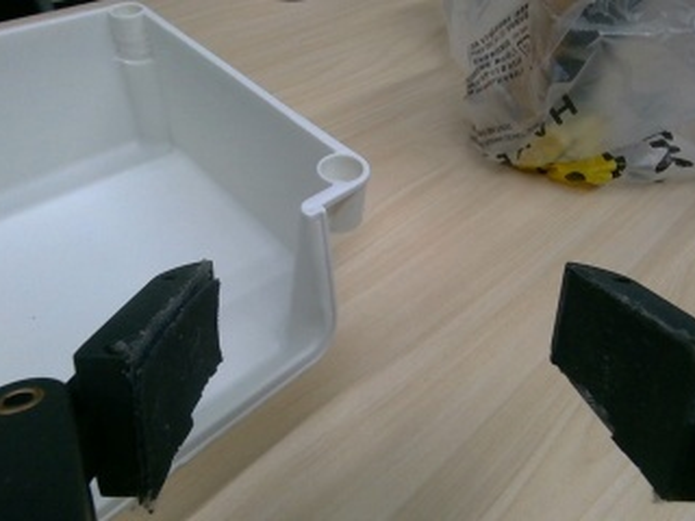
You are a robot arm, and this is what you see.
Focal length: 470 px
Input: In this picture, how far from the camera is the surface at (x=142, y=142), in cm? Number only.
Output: 29.4
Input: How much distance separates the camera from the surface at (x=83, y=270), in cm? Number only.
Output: 23.2
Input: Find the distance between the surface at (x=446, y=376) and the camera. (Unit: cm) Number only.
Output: 20.7
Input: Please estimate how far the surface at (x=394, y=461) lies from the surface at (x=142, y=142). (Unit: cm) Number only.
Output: 23.9
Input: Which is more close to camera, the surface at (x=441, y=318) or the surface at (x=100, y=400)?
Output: surface at (x=100, y=400)
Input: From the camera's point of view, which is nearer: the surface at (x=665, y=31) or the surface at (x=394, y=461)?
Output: surface at (x=394, y=461)
